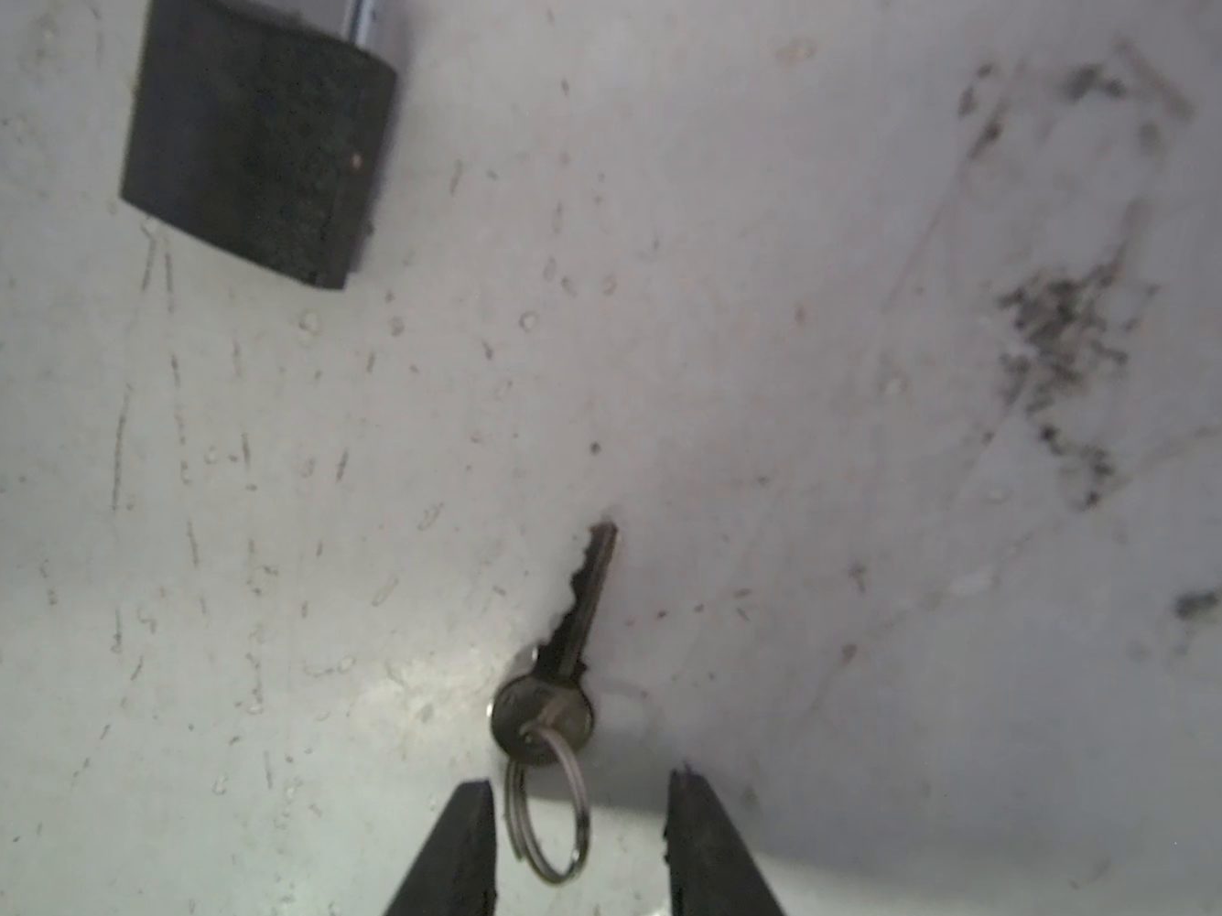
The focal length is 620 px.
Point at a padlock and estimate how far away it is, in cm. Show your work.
Position in the image: (264, 100)
Edges: (138, 71), (389, 113)
Apparent size = sqrt((389 - 138)**2 + (113 - 71)**2) = 254 px
Physical size ~ 3.3 cm
Depth = focal length * physical size / apparent size = 620 * 3.3 / 254 = 8.1 cm
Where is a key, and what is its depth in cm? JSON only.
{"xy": [544, 698], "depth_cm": 9.6}
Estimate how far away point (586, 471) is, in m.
0.089
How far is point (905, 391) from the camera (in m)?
0.078
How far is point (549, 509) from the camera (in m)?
0.092
